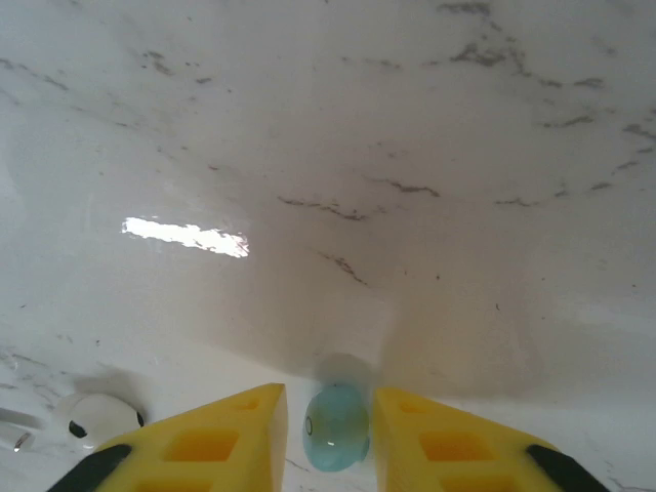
If a visual-servo error is the teal earbud seen at (336, 425)'s pixel position minus the white earbud seen at (98, 414)'s, does the x part of that error point left or right? Answer: Right
From the camera's view, is it untrue that the teal earbud seen at (336, 425) is not to the left of the white earbud seen at (98, 414)? Answer: No
